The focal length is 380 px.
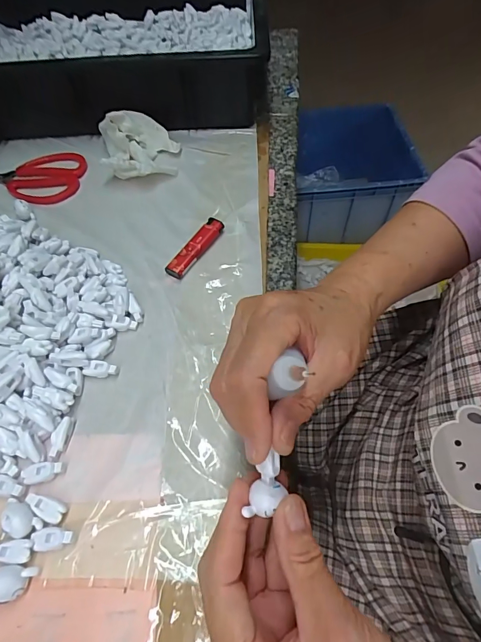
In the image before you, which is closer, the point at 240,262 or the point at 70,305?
the point at 70,305

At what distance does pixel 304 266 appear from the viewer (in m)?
1.311

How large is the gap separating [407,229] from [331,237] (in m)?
1.013

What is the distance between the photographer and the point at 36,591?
0.231m

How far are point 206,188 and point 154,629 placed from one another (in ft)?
1.296

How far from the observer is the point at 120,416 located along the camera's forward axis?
291 millimetres

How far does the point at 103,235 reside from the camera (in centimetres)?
39.6

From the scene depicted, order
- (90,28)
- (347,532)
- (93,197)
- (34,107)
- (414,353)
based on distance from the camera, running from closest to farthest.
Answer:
1. (347,532)
2. (414,353)
3. (93,197)
4. (34,107)
5. (90,28)

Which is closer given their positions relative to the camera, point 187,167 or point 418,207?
point 418,207

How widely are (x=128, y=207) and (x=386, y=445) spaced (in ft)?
1.179

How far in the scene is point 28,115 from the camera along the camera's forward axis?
50.1cm

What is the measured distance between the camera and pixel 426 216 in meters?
0.288

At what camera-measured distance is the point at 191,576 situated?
0.232m

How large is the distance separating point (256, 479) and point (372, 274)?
0.148 meters

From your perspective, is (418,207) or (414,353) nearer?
(418,207)

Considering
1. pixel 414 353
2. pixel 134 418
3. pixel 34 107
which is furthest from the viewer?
pixel 34 107

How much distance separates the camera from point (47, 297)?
1.081 feet

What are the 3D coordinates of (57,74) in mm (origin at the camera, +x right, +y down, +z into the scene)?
(-216, -291, 450)

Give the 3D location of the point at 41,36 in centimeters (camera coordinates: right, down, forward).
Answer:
(-33.1, -47.3, 63.5)

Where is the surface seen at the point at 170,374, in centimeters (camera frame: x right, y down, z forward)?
(-5.6, 4.3, 30.5)

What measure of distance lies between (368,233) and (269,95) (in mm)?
798

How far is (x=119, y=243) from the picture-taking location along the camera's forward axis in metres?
0.389

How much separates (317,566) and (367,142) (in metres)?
1.665
